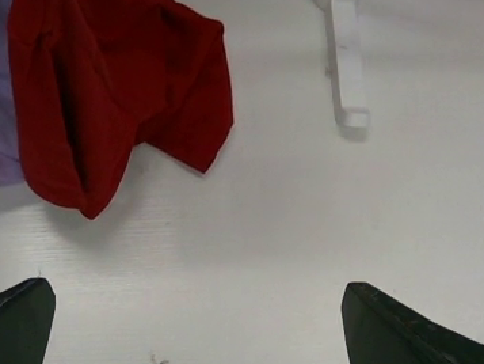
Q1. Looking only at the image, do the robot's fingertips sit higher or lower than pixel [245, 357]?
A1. higher

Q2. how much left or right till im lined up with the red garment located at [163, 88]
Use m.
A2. 0.045 meters left

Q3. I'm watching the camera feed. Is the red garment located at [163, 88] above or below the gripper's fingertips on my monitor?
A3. above

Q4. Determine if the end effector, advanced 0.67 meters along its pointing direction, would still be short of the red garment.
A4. no

